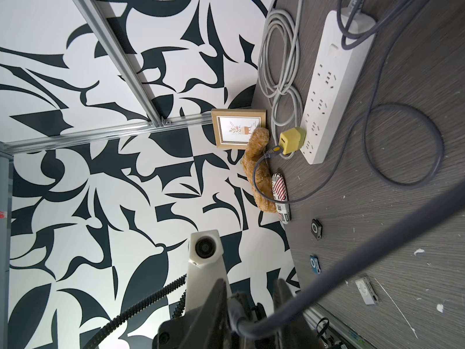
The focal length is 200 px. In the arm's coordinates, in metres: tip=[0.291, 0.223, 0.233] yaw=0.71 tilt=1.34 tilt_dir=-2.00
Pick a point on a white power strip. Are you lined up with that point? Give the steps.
White power strip: at (339, 64)
Spot straight below the gripper: (276, 281)
Gap right in the picture ≈ -0.223 m (measured in the arm's xy plane; from this camera angle, the point appears right of the landing spot)
Gap up in the picture ≈ -0.010 m (measured in the arm's xy plane; from this camera angle, the point appears above the landing spot)
Picture right, in the arm's axes = (cos(yaw), sin(yaw)) = (cos(0.71), sin(0.71)) = (0.758, 0.652)
Picture up, in the arm's axes = (-sin(yaw), cos(yaw)) = (-0.652, 0.758)
Move = gap right × picture right + gap up × picture up = -0.223 × (0.758, 0.652) + (-0.010) × (-0.652, 0.758) = (-0.163, -0.153) m
Goal = tip + move = (0.291, 0.223) + (-0.163, -0.153) = (0.128, 0.070) m
Distance to move = √((-0.163)² + (-0.153)²) = 0.224 m
Lined up (within 0.02 m)? 0.224 ≥ 0.02, so no
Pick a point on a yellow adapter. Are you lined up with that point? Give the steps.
Yellow adapter: at (291, 138)
Spot straight below the gripper: (276, 281)
Gap right in the picture ≈ -0.245 m (measured in the arm's xy plane; from this camera angle, the point appears right of the landing spot)
Gap up in the picture ≈ -0.143 m (measured in the arm's xy plane; from this camera angle, the point appears above the landing spot)
Picture right, in the arm's axes = (cos(yaw), sin(yaw)) = (cos(0.71), sin(0.71)) = (0.758, 0.652)
Picture up, in the arm's axes = (-sin(yaw), cos(yaw)) = (-0.652, 0.758)
Move = gap right × picture right + gap up × picture up = -0.245 × (0.758, 0.652) + (-0.143) × (-0.652, 0.758) = (-0.092, -0.268) m
Goal = tip + move = (0.291, 0.223) + (-0.092, -0.268) = (0.199, -0.045) m
Distance to move = √((-0.092)² + (-0.268)²) = 0.283 m
Lined up (within 0.02 m)? 0.283 ≥ 0.02, so no
